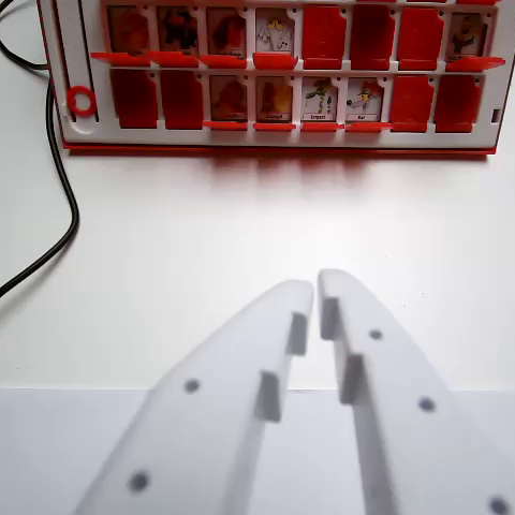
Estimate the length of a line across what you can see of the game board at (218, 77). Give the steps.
True span: about 30.2 cm
Edges: (56, 77), (511, 77)
Apparent span = 511 - 56 = 455 px
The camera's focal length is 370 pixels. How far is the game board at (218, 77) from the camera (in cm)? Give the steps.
Depth = focal length * true span / apparent span = 370 * 30.2 / 455 = 24.6 cm
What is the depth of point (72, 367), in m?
0.206
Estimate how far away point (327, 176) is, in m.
0.268
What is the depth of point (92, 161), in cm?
26.7
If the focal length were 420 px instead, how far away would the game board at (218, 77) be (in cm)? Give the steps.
Depth = focal length * true span / apparent span = 420 * 30.2 / 455 = 27.9 cm
